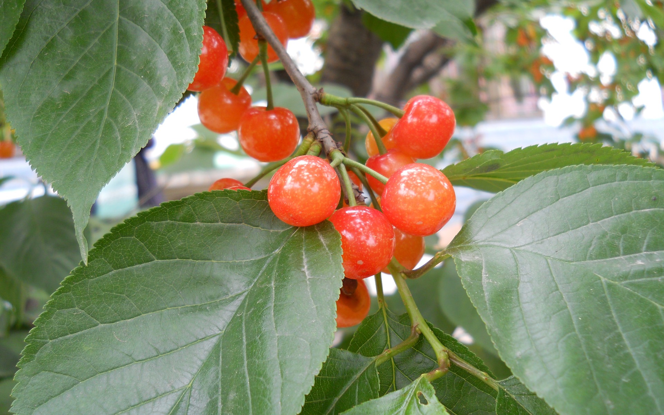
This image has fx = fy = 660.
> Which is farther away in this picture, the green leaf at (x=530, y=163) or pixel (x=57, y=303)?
the green leaf at (x=530, y=163)
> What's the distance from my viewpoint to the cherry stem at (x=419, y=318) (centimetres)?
18.7 cm
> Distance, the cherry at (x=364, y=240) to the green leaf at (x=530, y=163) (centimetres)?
6.1 cm
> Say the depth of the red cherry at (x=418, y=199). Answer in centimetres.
17.6 cm
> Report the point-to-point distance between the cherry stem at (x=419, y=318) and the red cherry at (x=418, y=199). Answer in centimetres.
3.5 cm
